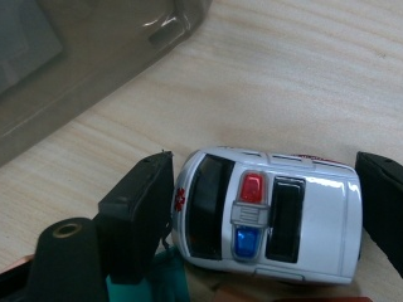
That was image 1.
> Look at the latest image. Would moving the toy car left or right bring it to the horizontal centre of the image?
Left.
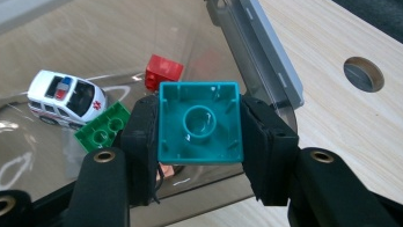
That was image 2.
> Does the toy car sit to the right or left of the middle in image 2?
Left.
